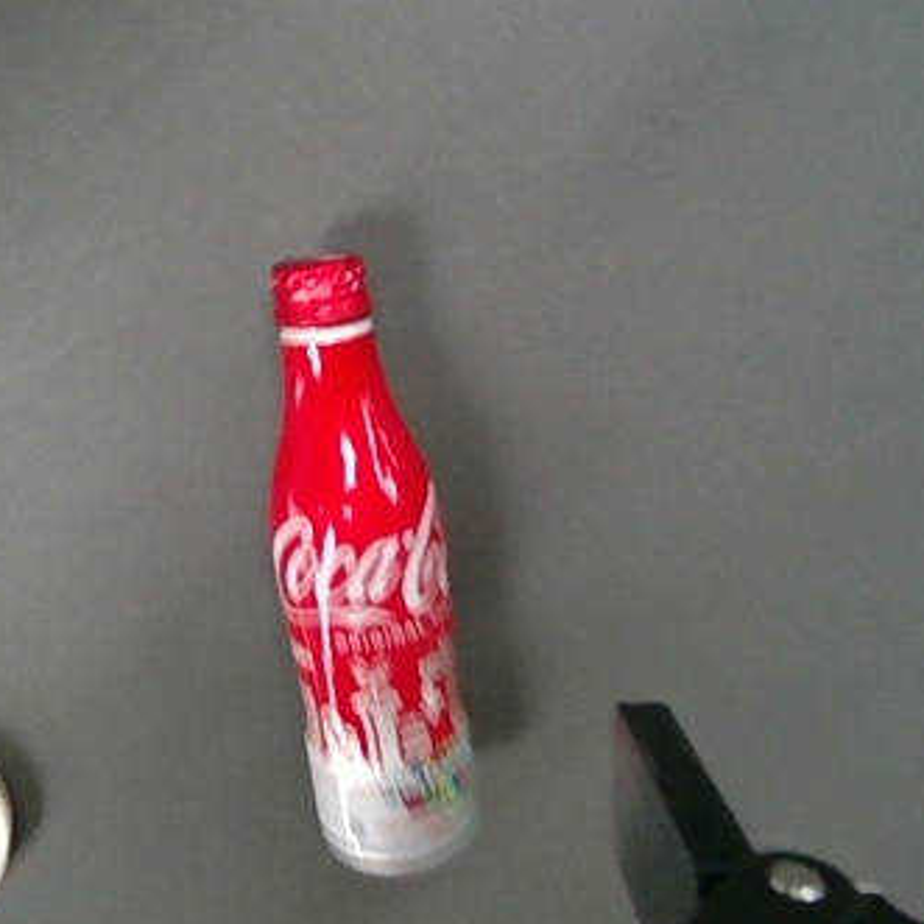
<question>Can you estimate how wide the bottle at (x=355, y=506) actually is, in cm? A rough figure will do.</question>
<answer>About 5 centimeters across.</answer>
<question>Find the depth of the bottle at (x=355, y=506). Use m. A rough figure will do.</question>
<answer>Somewhere near 0.29 meters.</answer>
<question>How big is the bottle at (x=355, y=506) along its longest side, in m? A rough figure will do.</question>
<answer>My estimate is 0.19 meters.</answer>
